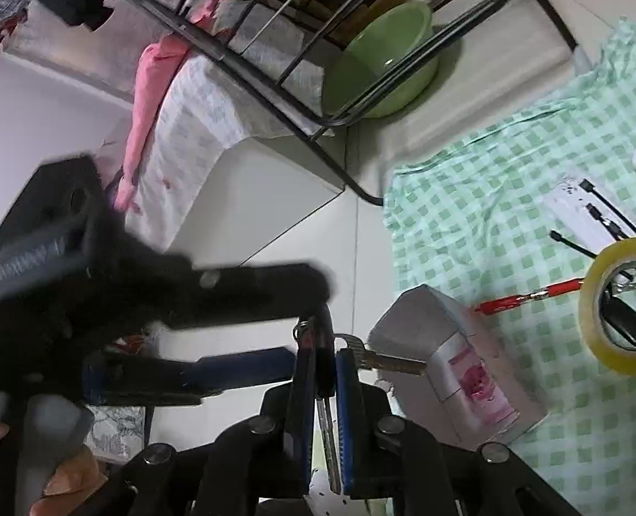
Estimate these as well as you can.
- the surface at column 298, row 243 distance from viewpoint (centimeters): 82
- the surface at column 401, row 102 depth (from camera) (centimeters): 63
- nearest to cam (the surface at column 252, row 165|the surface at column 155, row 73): surface at column 155, row 73
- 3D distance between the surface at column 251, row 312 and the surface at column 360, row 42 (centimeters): 88
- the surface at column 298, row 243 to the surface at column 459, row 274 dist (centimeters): 47
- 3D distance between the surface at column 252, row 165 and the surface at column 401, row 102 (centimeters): 34
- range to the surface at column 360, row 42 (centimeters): 75
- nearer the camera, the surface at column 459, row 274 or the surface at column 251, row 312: surface at column 251, row 312
